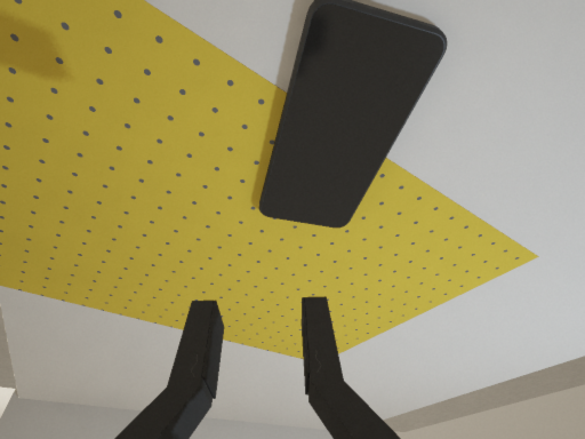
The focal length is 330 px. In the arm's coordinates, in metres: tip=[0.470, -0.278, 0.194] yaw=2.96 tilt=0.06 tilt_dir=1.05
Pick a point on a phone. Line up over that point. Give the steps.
Phone: at (345, 108)
Going straight down, the gripper lands at: (271, 134)
Error right in the picture ≈ 0.043 m
Error up in the picture ≈ 0.022 m
Picture right, in the arm's axes = (cos(yaw), sin(yaw)) = (cos(2.96), sin(2.96)) = (-0.984, 0.181)
Picture up, in the arm's axes = (-sin(yaw), cos(yaw)) = (-0.181, -0.984)
Move = error right × picture right + error up × picture up = 0.043 × (-0.984, 0.181) + 0.022 × (-0.181, -0.984) = (-0.046, -0.014) m
New position = tip + move = (0.470, -0.278) + (-0.046, -0.014) = (0.424, -0.292) m
Length of the move = √((-0.046)² + (-0.014)²) = 0.048 m
Lined up already (within 0.02 m)? 0.048 ≥ 0.02, so no
